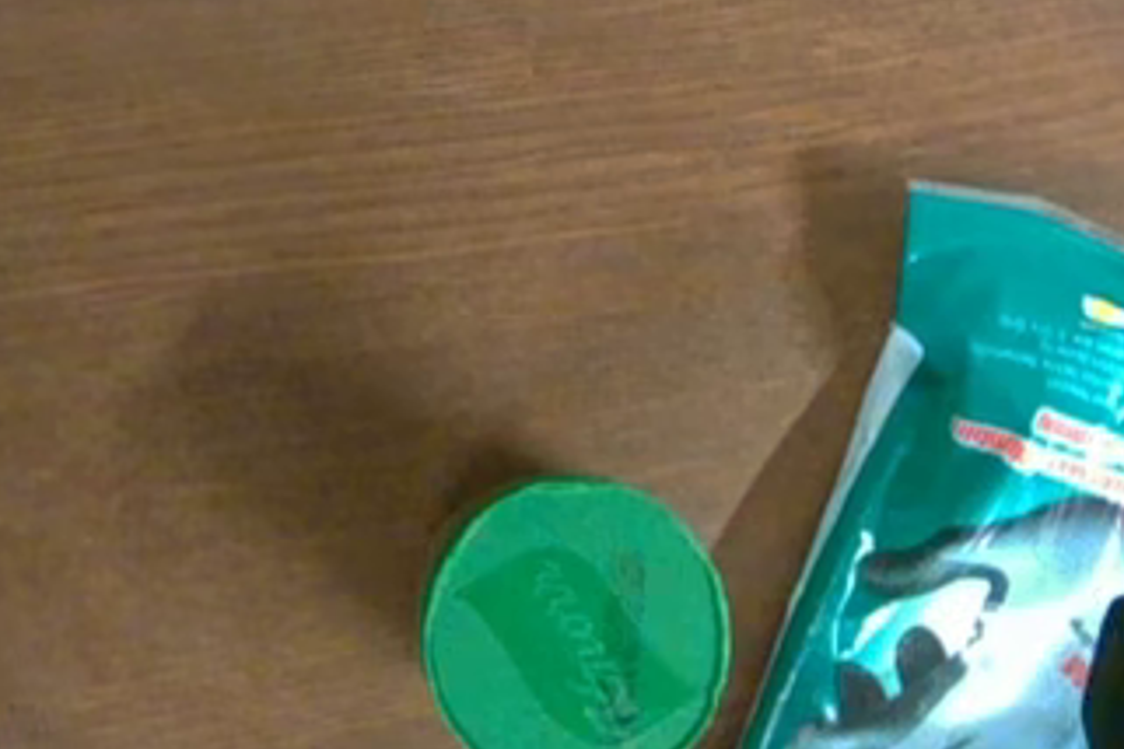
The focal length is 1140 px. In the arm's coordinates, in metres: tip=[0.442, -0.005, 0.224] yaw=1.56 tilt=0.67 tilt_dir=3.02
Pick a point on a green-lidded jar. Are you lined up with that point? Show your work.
Green-lidded jar: at (576, 600)
Where the gripper would land if lowered straight down: (466, 574)
Offset right in the picture ≈ 0.024 m
Offset up in the picture ≈ -0.006 m
Picture right, in the arm's axes = (cos(yaw), sin(yaw)) = (cos(1.56), sin(1.56)) = (0.011, 1.000)
Picture up, in the arm's axes = (-sin(yaw), cos(yaw)) = (-1.000, 0.011)
Move = offset right × picture right + offset up × picture up = 0.024 × (0.011, 1.000) + (-0.006) × (-1.000, 0.011) = (0.006, 0.024) m
Goal = tip + move = (0.442, -0.005) + (0.006, 0.024) = (0.448, 0.019) m
Length of the move = √(0.006² + 0.024²) = 0.025 m
Lined up (within 0.02 m)? 0.025 ≥ 0.02, so no
